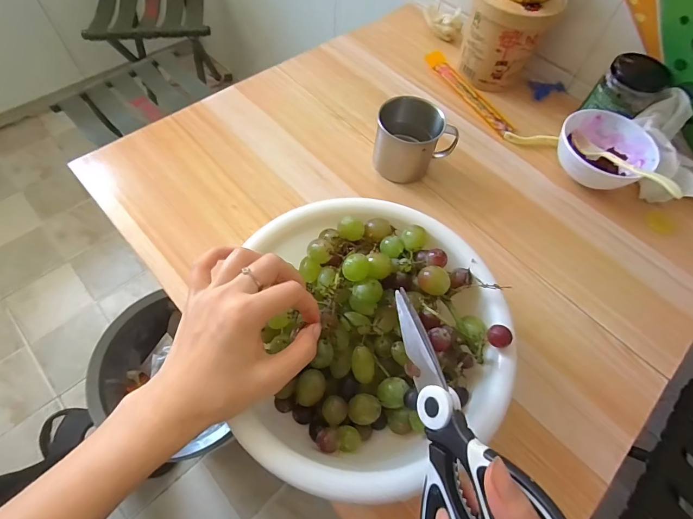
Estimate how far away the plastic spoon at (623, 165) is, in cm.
43.5
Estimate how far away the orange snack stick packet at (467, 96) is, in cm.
53.3
